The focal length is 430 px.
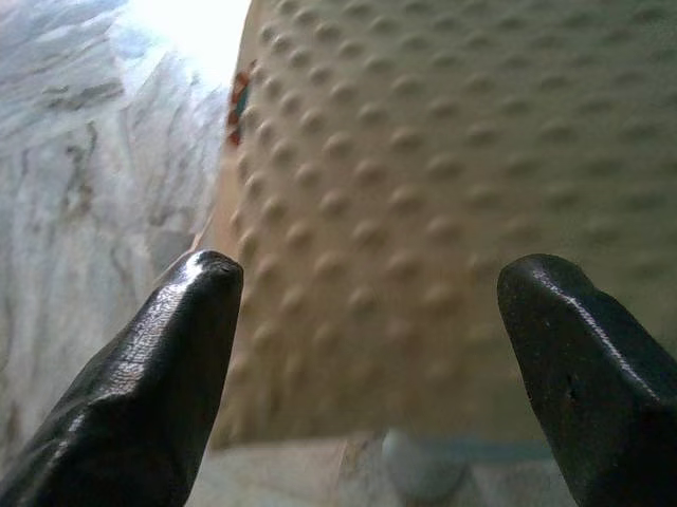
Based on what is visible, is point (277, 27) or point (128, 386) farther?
point (277, 27)

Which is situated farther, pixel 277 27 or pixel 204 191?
pixel 204 191

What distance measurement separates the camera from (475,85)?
15.3 centimetres

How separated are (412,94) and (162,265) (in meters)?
0.572

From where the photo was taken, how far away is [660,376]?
0.188 ft

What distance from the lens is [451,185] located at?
0.137 meters

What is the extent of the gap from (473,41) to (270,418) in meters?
0.153

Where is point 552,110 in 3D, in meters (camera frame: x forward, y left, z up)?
(0.143, -0.071, 0.049)

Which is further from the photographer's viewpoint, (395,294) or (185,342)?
(395,294)

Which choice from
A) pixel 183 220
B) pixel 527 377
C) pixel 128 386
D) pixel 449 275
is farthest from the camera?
pixel 183 220

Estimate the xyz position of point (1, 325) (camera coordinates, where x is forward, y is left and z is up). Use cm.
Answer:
(63.4, 50.4, -10.5)

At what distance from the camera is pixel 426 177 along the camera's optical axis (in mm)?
139

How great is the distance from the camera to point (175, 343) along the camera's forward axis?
6.4 centimetres

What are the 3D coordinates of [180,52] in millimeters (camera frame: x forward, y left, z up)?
(881, 333, 420)

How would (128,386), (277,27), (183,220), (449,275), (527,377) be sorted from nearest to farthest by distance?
(128,386) → (527,377) → (449,275) → (277,27) → (183,220)

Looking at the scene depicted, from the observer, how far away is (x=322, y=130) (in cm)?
15.8

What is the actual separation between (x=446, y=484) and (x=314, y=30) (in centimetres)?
44.5

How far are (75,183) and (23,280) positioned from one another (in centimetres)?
19.1

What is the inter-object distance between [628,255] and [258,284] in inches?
4.33

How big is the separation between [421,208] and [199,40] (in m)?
0.929

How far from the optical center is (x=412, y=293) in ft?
0.410

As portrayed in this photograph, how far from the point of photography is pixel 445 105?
0.150 metres

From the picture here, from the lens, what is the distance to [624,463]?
0.192 ft
